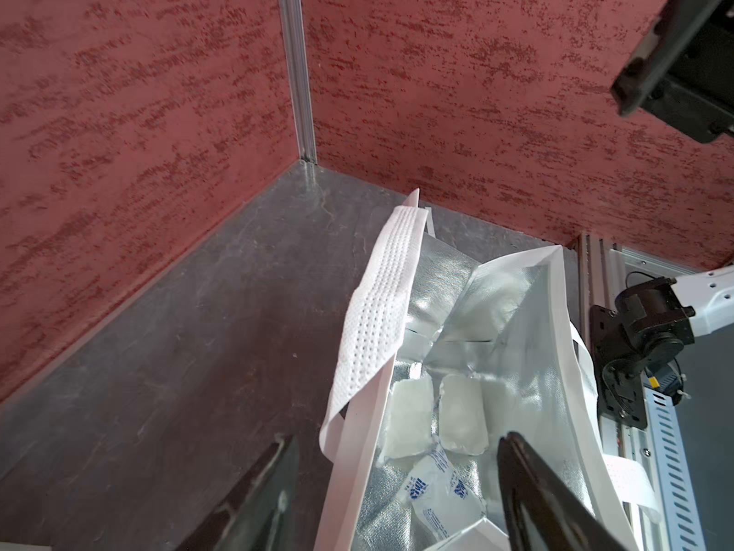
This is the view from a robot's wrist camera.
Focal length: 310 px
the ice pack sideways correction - Right 8.3 cm
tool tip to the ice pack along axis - 22.2 cm
